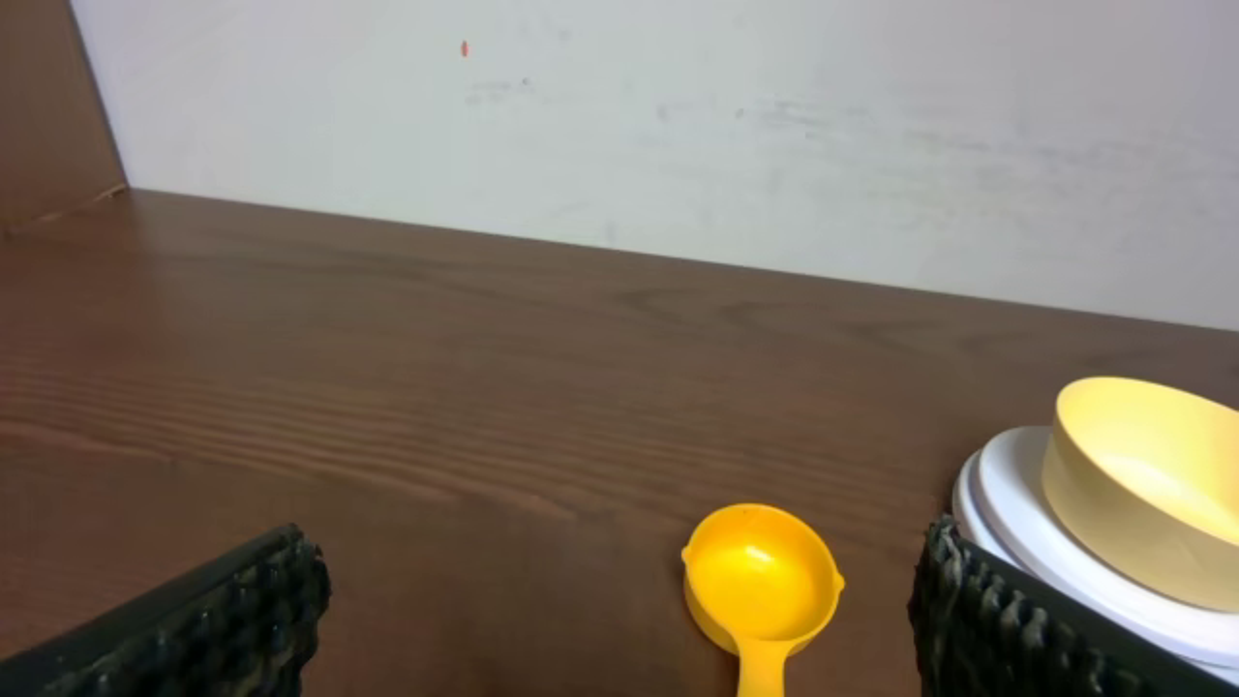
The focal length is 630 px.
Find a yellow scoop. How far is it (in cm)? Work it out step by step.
Position in the image: (763, 581)
Edges: (704, 628), (830, 556)
Apparent span = √((830 - 704)² + (628 - 556)²) = 145 px
Actual span ≈ 6.4 cm
Depth = focal length × actual span / apparent span = 630 × 6.4 / 145 = 27.8 cm
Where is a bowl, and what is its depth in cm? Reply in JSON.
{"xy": [1143, 454], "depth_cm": 31.3}
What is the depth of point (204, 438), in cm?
34.2
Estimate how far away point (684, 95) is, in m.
0.538
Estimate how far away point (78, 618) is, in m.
0.249
